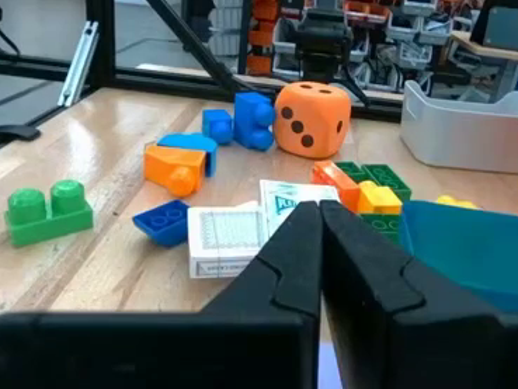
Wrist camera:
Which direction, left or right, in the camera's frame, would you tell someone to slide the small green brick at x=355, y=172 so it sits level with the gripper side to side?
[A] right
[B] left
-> [B] left
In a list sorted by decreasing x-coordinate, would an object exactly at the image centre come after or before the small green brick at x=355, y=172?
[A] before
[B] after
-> [B] after
